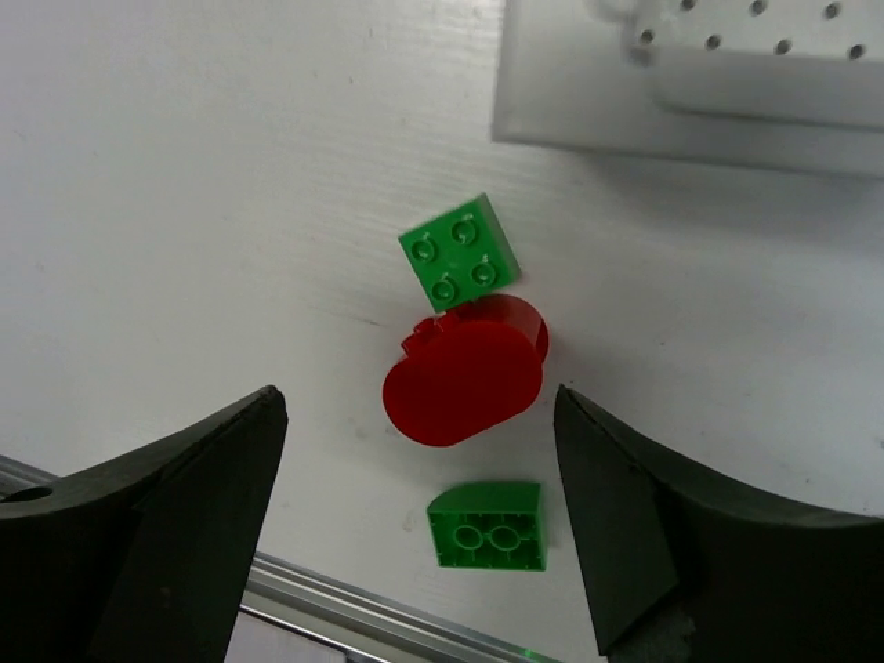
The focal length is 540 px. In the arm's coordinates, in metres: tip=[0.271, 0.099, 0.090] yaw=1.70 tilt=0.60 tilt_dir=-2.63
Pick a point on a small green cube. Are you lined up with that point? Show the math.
Small green cube: at (462, 258)
Spot straight below the gripper: (455, 347)
Offset right in the image ~ 0.000 m
Offset up in the image ~ 0.028 m
Image right, in the arm's axes = (cos(yaw), sin(yaw)) = (cos(1.70), sin(1.70)) = (-0.129, 0.992)
Image up, in the arm's axes = (-sin(yaw), cos(yaw)) = (-0.992, -0.129)
Move = offset right * image right + offset up * image up = 0.000 * (-0.129, 0.992) + 0.028 * (-0.992, -0.129) = (-0.028, -0.004) m
New position = tip + move = (0.271, 0.099) + (-0.028, -0.004) = (0.243, 0.095) m
Distance to move = sqrt((-0.028)**2 + (-0.004)**2) = 0.028 m
Lined up (within 0.02 m)? 0.028 >= 0.02, so no
